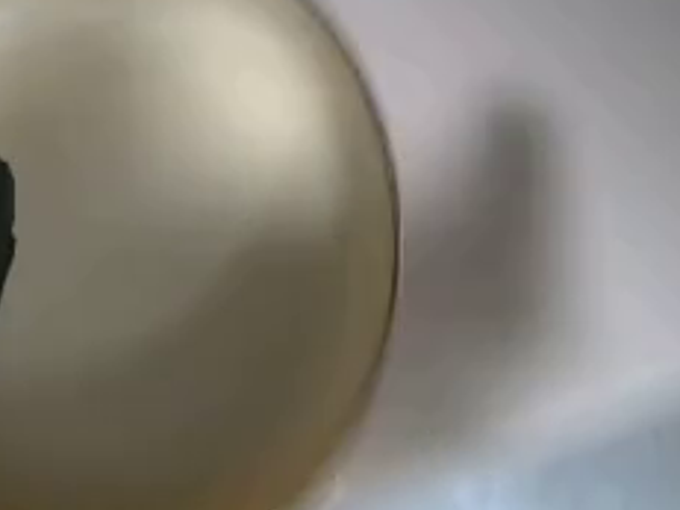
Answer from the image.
**Question:** Along the viewing direction, how far away is point (351, 234)? A rough figure will do.
**Answer:** approx. 21 cm

**Question:** quick q: point (89, 60) under 10 cm from the cam?
**Answer:** nope

**Question:** Give me the depth of point (325, 284). A rough figure will do.
**Answer:** approx. 21 cm

**Question:** Can you tell how far point (116, 446) is from the camera? A rough figure will do.
**Answer:** approx. 22 cm

**Question:** does the camera sit more than 30 cm from point (599, 284)
**Answer:** nope

